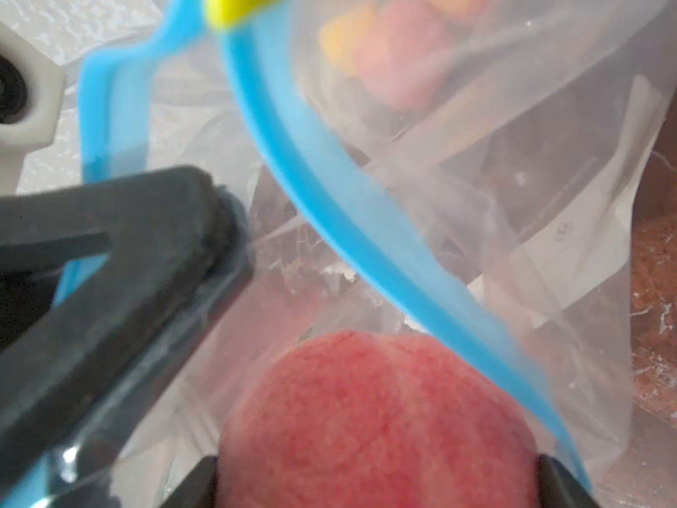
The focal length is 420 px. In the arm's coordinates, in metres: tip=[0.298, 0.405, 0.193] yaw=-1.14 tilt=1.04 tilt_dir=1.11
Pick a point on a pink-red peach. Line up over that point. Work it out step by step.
Pink-red peach: pixel (372, 472)
Where the gripper would land: (377, 474)
Error right in the picture ≈ 0.015 m
Error up in the picture ≈ 0.005 m
Picture right, in the arm's axes = (cos(yaw), sin(yaw)) = (cos(-1.14), sin(-1.14)) = (0.418, -0.909)
Picture up, in the arm's axes = (-sin(yaw), cos(yaw)) = (0.909, 0.418)
Move = error right × picture right + error up × picture up = 0.015 × (0.418, -0.909) + 0.005 × (0.909, 0.418) = (0.011, -0.012) m
New position = tip + move = (0.298, 0.405) + (0.011, -0.012) = (0.309, 0.393) m
Length of the move = √(0.011² + (-0.012)²) = 0.016 m
Lined up before moving (within 0.02 m)? 0.016 < 0.02, so yes
